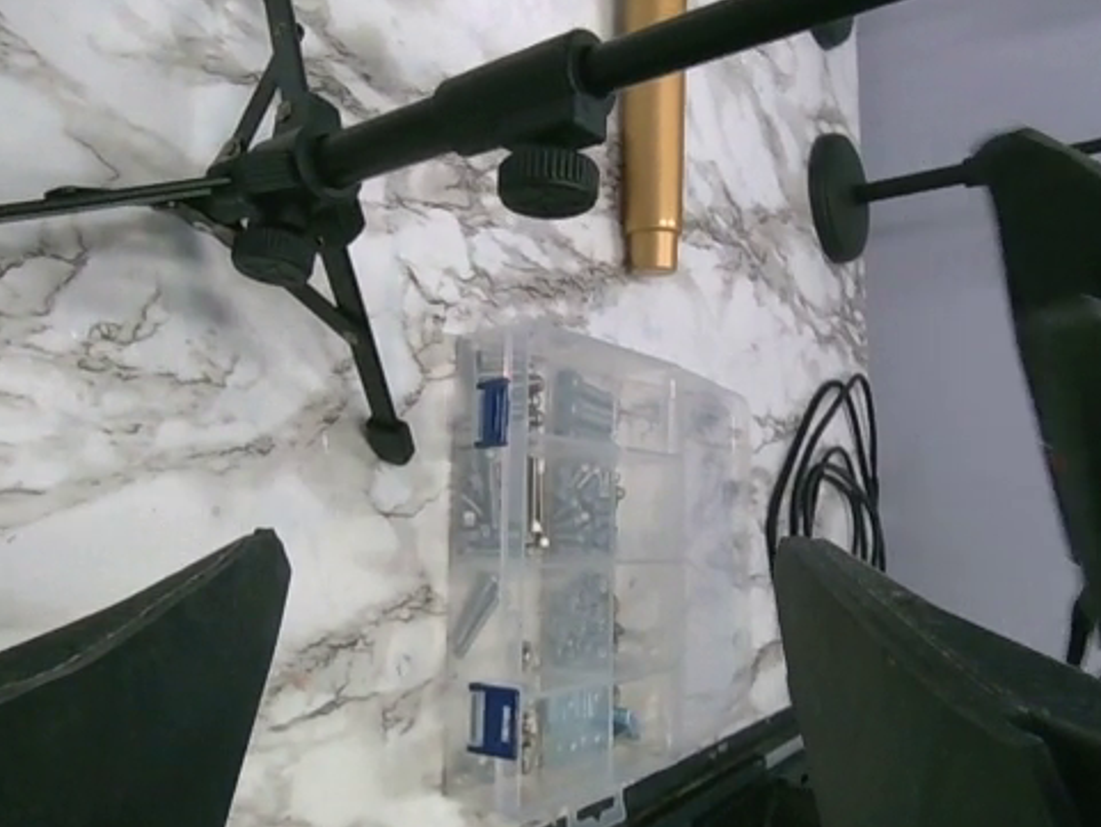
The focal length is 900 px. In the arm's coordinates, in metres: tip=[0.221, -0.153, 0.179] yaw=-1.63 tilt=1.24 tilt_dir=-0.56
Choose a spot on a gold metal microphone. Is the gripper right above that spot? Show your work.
Gold metal microphone: at (655, 205)
Spot straight below the gripper: (56, 553)
Gap right in the image ≈ 0.283 m
Gap up in the image ≈ 0.182 m
Image right, in the arm's axes = (cos(yaw), sin(yaw)) = (cos(-1.63), sin(-1.63)) = (-0.059, -0.998)
Image up, in the arm's axes = (-sin(yaw), cos(yaw)) = (0.998, -0.059)
Move = gap right × image right + gap up × image up = 0.283 × (-0.059, -0.998) + 0.182 × (0.998, -0.059) = (0.165, -0.293) m
New position = tip + move = (0.221, -0.153) + (0.165, -0.293) = (0.386, -0.446) m
Distance to move = √(0.165² + (-0.293)²) = 0.336 m
Lined up (within 0.02 m)? 0.336 ≥ 0.02, so no
